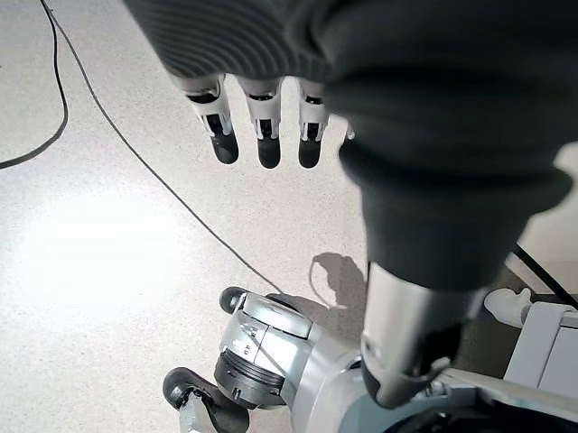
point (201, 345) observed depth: 575mm
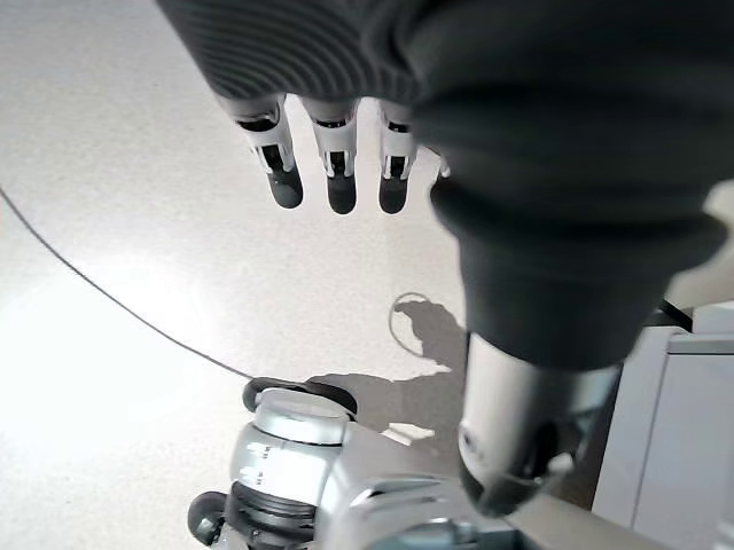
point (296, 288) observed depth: 660mm
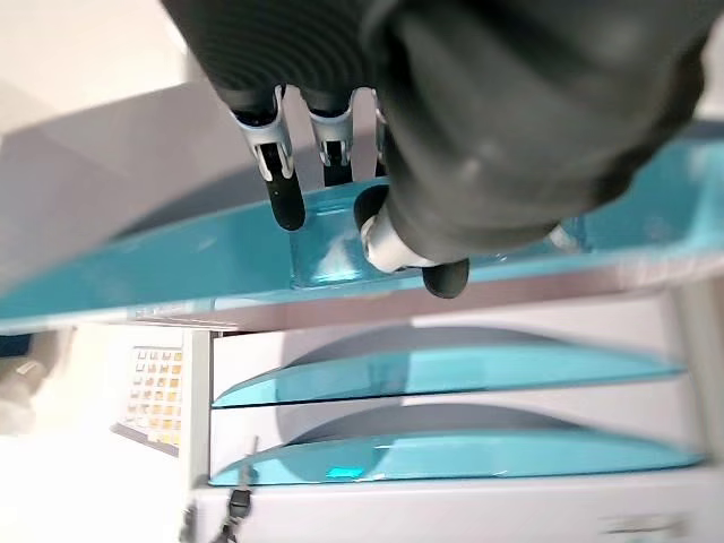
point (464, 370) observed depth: 275mm
